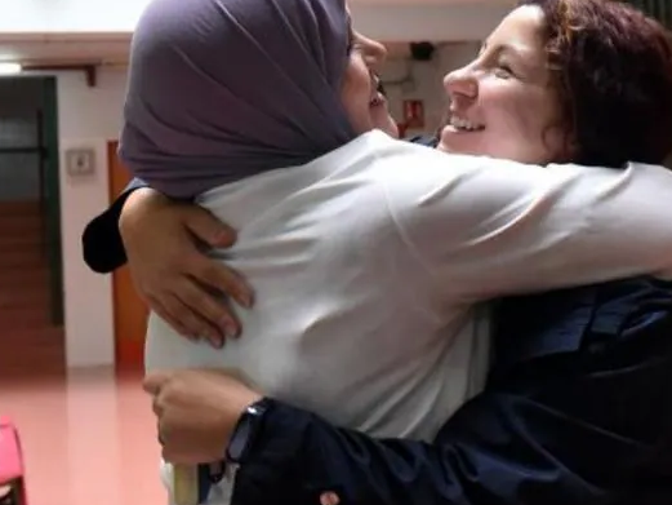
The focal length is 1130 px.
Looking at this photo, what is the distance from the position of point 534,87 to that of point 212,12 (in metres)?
0.36

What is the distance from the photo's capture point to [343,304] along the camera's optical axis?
0.95m

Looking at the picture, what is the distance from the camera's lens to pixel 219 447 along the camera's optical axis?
0.97 m

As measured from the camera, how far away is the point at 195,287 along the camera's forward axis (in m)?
1.04

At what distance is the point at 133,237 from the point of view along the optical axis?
3.73 feet

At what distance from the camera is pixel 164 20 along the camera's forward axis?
0.96m

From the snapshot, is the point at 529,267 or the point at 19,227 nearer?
the point at 529,267

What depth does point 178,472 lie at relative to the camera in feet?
3.46

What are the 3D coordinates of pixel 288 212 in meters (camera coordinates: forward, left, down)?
(0.98, 0.04, -0.03)

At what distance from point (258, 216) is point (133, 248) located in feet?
0.63

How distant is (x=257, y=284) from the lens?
3.29 feet

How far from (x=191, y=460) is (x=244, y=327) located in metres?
0.13

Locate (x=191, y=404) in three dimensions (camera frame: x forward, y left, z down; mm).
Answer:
(987, 127, 134)

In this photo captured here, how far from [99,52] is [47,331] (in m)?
2.56

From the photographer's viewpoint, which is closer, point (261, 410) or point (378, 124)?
point (261, 410)

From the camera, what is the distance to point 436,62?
9299mm

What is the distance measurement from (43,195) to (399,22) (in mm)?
4830

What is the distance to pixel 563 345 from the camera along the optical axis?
960mm

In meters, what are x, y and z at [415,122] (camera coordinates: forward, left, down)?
(9.27, -0.64, -1.06)

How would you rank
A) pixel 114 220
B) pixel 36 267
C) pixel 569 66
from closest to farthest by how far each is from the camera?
1. pixel 569 66
2. pixel 114 220
3. pixel 36 267

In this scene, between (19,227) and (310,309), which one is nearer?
(310,309)

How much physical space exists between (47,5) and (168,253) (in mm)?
6673

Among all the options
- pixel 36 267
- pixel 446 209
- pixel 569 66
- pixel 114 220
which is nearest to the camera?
pixel 446 209
